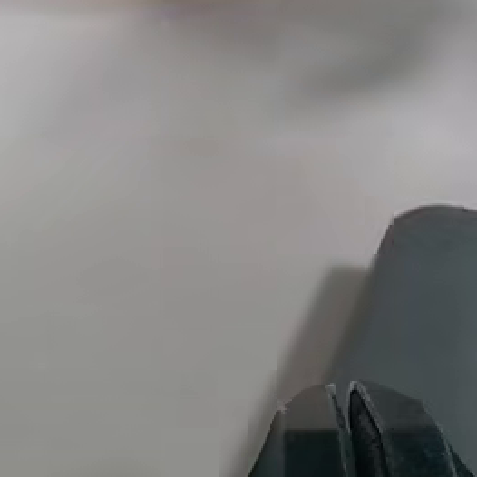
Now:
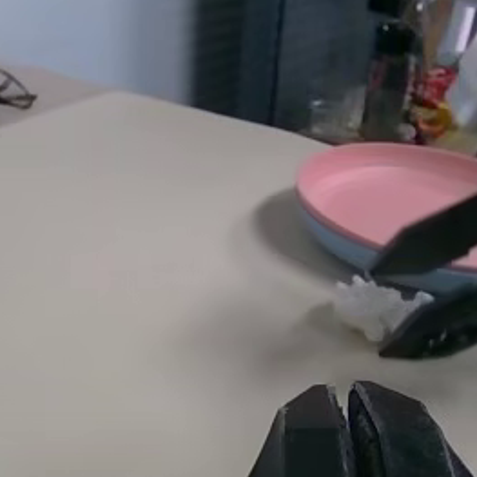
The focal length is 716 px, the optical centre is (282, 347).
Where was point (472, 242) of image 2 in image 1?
out of view
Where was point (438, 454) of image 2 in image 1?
on the gripper
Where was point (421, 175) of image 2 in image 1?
out of view
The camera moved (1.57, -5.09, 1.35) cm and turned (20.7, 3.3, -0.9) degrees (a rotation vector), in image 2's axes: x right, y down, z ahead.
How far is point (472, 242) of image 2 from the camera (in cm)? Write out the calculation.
Match in image 1: out of view, so can't triangulate
Depth: about 32.5 cm
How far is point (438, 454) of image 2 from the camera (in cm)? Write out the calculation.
Match in image 1: it moves with the camera, so can't triangulate
Depth: about 7.5 cm
